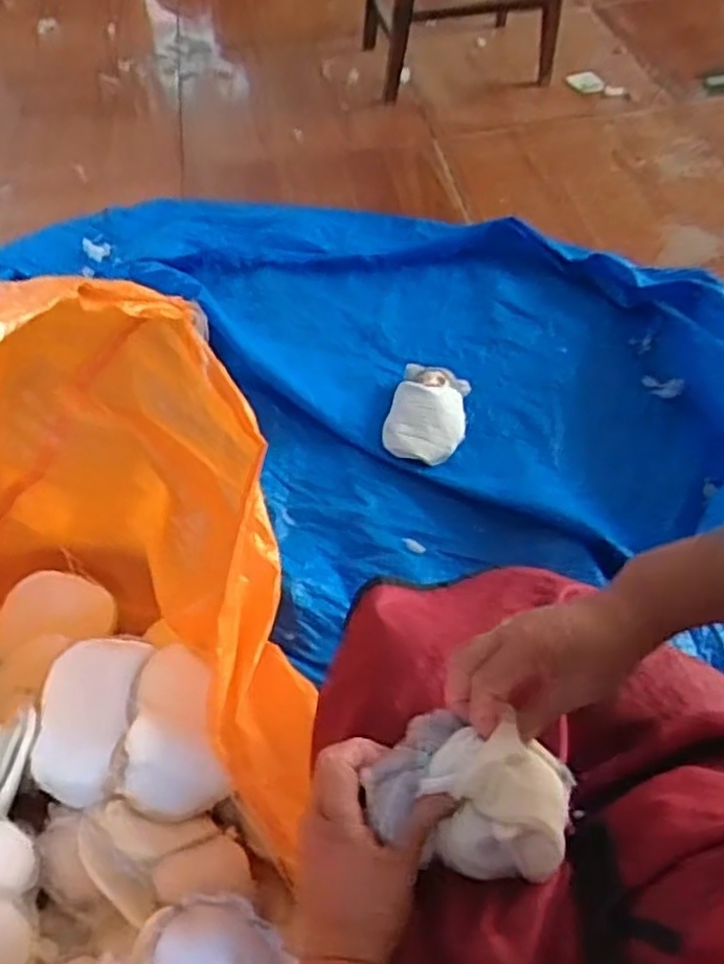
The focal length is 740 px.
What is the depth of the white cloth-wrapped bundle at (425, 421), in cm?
119.5
